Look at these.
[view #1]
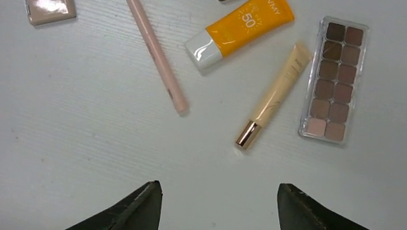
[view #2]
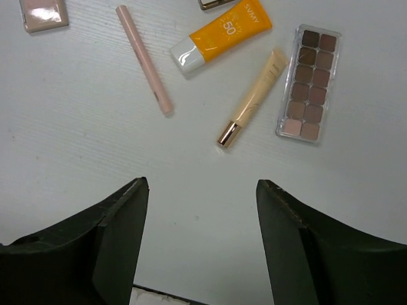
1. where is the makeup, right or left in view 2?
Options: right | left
right
